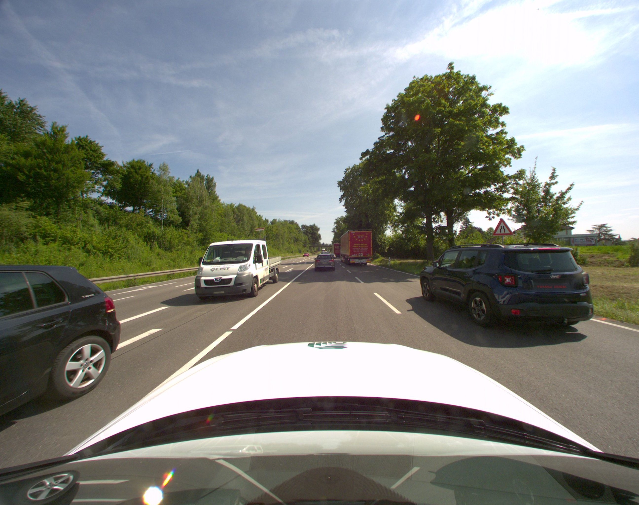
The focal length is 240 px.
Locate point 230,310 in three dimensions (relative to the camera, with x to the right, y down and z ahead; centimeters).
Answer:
(-259, 162, 660)

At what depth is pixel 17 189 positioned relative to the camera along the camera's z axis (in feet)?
65.7

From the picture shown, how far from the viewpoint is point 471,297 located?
202 inches

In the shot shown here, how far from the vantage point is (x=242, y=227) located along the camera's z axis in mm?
60554

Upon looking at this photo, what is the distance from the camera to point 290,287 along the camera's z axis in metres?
10.9

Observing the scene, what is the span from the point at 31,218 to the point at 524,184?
34.4 m

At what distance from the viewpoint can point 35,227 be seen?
18.5m

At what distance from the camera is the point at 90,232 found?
25.8 metres

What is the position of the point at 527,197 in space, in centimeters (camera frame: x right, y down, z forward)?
(1221, -318, 1434)

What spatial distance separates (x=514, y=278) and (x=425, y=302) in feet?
10.7

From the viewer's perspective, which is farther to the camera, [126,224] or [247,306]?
[126,224]

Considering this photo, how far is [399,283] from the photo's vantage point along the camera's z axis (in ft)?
37.2

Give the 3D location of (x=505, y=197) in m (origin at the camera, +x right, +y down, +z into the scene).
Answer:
(13.94, -4.02, 18.30)

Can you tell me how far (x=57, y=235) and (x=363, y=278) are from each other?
2487 cm

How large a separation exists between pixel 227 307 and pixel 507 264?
22.2 ft

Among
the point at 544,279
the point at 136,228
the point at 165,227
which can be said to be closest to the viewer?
the point at 544,279

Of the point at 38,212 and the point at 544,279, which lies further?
the point at 38,212

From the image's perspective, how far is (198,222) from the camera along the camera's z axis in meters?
39.4

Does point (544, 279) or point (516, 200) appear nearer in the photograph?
point (544, 279)

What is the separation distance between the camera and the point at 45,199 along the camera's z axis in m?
24.1

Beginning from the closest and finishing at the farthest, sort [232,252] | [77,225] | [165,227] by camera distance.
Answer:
[232,252] → [77,225] → [165,227]

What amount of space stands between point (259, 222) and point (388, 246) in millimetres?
43035

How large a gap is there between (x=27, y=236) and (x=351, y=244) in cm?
2619
